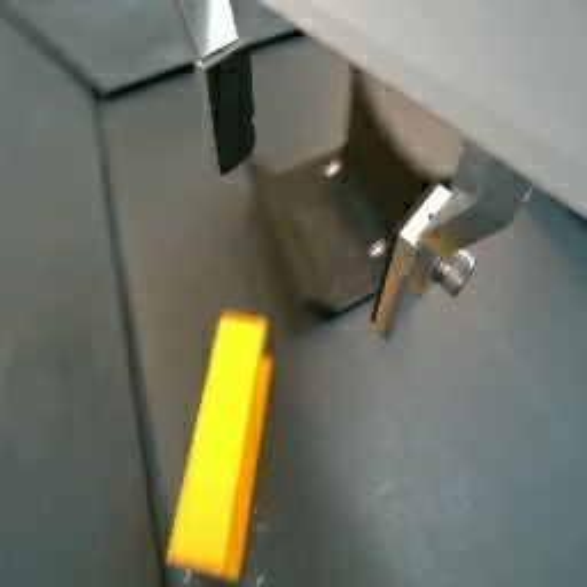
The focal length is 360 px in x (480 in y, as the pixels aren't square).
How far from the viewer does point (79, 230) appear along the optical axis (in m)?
0.279

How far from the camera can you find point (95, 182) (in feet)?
1.049

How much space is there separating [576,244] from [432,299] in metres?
0.130

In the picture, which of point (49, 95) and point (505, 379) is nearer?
point (505, 379)

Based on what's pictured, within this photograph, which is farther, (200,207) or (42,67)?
(42,67)

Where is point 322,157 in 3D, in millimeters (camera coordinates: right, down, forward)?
(33, -95, 332)

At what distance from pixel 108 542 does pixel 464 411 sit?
0.717 feet

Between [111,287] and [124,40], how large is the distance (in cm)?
23.8

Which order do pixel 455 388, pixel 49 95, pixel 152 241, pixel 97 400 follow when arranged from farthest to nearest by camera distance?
pixel 49 95
pixel 152 241
pixel 455 388
pixel 97 400

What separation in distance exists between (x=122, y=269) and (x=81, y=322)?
0.206ft

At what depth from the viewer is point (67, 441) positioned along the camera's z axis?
7.69 inches

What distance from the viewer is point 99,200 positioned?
0.313 metres

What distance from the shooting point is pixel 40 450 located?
0.185 meters

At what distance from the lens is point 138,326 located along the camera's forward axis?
0.270 metres

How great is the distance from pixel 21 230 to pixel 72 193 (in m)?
0.058

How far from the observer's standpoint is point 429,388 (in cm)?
24.2

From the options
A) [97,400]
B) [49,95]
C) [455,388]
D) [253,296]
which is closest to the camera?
[97,400]

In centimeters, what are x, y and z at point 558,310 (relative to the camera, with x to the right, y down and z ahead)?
(20.1, 1.0, 26.2)

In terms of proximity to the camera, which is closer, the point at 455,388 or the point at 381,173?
the point at 455,388

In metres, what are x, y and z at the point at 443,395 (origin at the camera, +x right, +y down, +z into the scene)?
(0.105, 0.051, 0.239)

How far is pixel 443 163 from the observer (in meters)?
0.332

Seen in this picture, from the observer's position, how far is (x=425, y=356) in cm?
25.1

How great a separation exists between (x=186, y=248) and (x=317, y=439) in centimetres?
15.9
